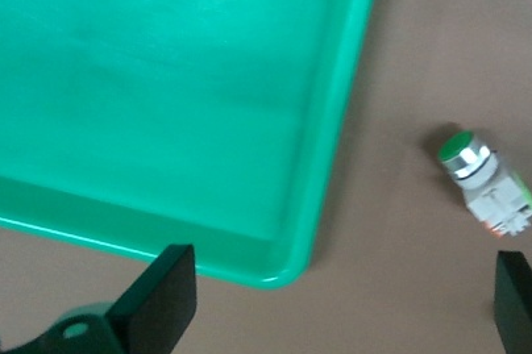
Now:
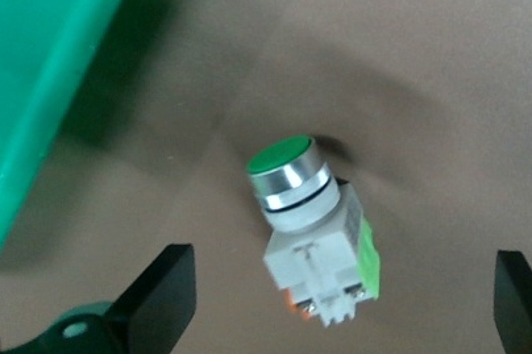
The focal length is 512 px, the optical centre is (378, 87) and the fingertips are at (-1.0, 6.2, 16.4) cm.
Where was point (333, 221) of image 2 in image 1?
[500, 174]
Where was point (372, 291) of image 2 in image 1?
out of view
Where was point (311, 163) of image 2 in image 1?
[476, 147]
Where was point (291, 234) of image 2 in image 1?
[477, 189]
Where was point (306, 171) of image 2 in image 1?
[474, 152]
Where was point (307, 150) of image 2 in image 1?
[471, 140]
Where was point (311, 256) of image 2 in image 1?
[494, 196]
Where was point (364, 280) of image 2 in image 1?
[528, 203]
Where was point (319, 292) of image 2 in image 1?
[505, 217]
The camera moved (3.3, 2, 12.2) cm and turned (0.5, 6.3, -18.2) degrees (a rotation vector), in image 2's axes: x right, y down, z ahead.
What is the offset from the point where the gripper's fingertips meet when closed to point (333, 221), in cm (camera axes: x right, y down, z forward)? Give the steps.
Match in image 1: (500, 174)
Lens distortion: small
Without the rotation = (500, 174) rotated by (-0.5, -6.3, 18.2) degrees = (410, 202)
Parallax in x = 410 - 333 = 77 px
Pixels from centre = 410 - 378 = 32 px
Depth = (focal length * move right - pixels from centre * move ahead) / parallax = (512 * 3.3 - 32 * 12.2) / 77 = (1689.6 - 390.4) / 77 = 1299.2 / 77 = 16.9 cm
Right of the camera = (x - centre x) * depth / focal length = (333 - 378) * 16.9 / 512 = -1.5 cm
Down from the camera = (y - centre y) * depth / focal length = (221 - 87) * 16.9 / 512 = 4.4 cm
From the fingertips = (right, down, depth) - fingertips = (-1.5, 4.4, 16.9) - (-1.0, 6.2, 16.4) = (-0.5, -1.8, 0.5) cm
Between the fingers? maybe
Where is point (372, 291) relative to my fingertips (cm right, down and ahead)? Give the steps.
Match in image 1: out of view, so can't triangulate
Depth by eye ~ 17.3 cm
Right of the camera = (x - centre x) * depth / focal length = (372 - 378) * 17.3 / 512 = -0.2 cm
Down from the camera = (y - centre y) * depth / focal length = (291 - 87) * 17.3 / 512 = 6.9 cm
From the fingertips = (right, down, depth) - fingertips = (-0.2, 6.9, 17.3) - (-1.0, 6.2, 16.4) = (0.8, 0.7, 0.9) cm
Between the fingers? maybe
